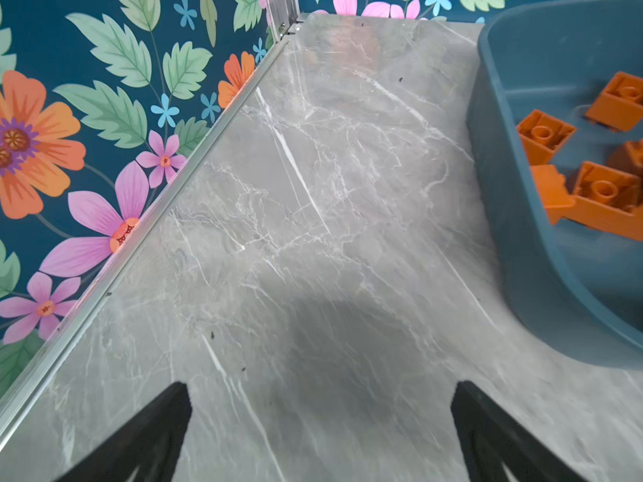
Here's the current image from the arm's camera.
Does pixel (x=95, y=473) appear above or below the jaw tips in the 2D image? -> Below
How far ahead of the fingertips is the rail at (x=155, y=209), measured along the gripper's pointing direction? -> 19.2 cm
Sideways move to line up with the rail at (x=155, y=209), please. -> Left 16.4 cm
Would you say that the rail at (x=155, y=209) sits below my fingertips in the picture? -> No
